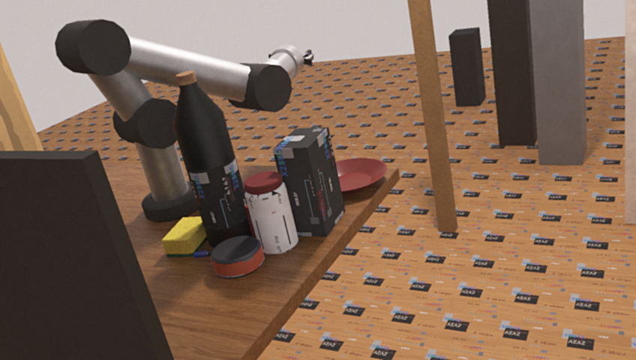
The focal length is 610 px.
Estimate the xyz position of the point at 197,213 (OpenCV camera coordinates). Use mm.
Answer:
(-248, 69, 1250)

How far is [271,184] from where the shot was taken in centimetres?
97.7

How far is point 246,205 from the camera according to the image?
108.5 centimetres

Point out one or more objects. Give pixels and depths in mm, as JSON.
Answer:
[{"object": "sponge", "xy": [184, 238], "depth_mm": 1071}, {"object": "jar", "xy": [271, 212], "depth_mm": 989}, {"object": "box", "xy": [310, 180], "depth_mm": 1009}, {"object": "plate", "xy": [359, 173], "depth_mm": 1262}]

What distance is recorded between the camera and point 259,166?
1425 millimetres

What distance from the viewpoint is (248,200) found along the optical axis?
99.4cm

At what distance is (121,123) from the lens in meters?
1.198

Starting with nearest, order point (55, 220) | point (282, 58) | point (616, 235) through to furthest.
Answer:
1. point (55, 220)
2. point (282, 58)
3. point (616, 235)

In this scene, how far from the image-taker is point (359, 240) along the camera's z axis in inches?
106.17

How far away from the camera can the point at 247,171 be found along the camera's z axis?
1.415 m

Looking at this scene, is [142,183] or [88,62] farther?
[142,183]

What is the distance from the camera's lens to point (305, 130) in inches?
42.00

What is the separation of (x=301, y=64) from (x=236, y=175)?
0.434 meters

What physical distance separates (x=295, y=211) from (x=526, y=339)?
1197 mm

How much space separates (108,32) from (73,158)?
588 mm

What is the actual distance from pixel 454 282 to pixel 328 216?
4.425 feet

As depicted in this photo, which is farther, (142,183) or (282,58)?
(142,183)

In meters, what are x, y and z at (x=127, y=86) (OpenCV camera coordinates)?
(-0.357, -0.175, 1.141)
